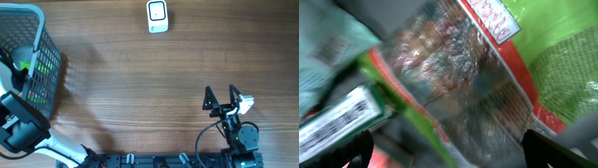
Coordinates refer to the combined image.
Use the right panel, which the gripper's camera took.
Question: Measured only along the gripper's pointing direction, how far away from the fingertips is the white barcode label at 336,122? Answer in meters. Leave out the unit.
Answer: 0.025

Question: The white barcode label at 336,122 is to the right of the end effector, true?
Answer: no

